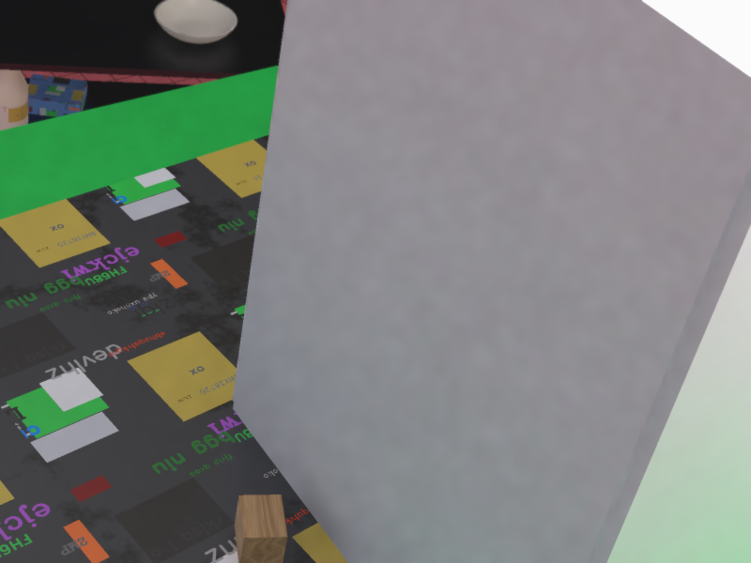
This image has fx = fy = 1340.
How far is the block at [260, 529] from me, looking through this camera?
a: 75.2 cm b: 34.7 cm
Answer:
a
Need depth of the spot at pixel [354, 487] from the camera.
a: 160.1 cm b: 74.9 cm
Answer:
b
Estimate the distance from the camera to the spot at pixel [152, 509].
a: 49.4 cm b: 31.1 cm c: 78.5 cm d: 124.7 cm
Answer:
c
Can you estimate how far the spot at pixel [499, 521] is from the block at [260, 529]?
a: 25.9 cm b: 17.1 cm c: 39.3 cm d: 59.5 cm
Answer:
b
